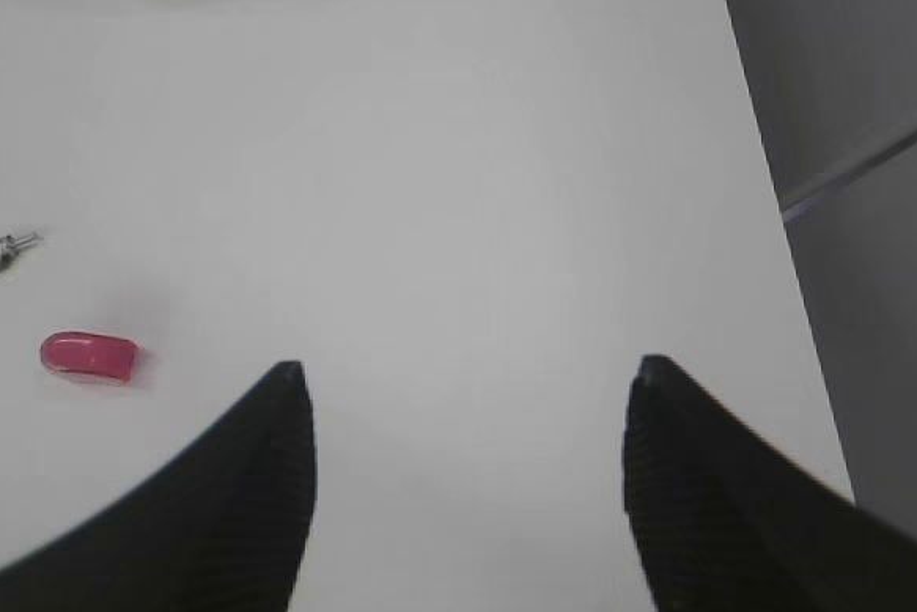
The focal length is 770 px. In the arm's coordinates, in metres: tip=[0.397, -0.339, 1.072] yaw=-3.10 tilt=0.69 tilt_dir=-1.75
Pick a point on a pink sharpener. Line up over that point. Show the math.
Pink sharpener: at (68, 351)
Spot straight below the gripper: (356, 407)
Gap right in the image ≈ -0.133 m
Gap up in the image ≈ 0.026 m
Image right, in the arm's axes = (cos(yaw), sin(yaw)) = (cos(-3.10), sin(-3.10)) = (-0.999, -0.042)
Image up, in the arm's axes = (-sin(yaw), cos(yaw)) = (0.042, -0.999)
Move = gap right · image right + gap up · image up = -0.133 · (-0.999, -0.042) + 0.026 · (0.042, -0.999) = (0.134, -0.020) m
Target = tip + move = (0.397, -0.339) + (0.134, -0.020) = (0.531, -0.359) m
Distance to move = √(0.134² + (-0.020)²) = 0.135 m
Lined up before the move (within 0.02 m)? 0.135 ≥ 0.02, so no
